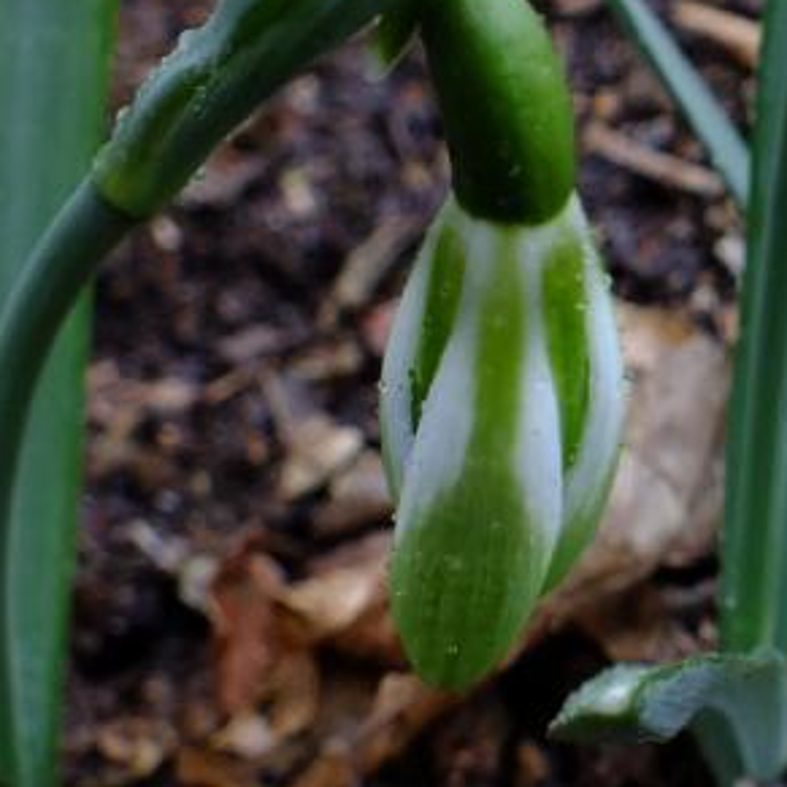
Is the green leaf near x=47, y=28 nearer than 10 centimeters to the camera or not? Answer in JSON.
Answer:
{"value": false}
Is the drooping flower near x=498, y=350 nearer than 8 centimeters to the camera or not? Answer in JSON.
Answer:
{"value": false}
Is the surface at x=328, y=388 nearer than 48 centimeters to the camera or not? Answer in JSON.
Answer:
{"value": true}
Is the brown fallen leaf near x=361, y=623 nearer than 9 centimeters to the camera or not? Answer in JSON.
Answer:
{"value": false}
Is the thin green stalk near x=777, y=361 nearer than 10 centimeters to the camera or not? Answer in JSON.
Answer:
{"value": false}
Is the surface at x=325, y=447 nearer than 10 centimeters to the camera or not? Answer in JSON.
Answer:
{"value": false}
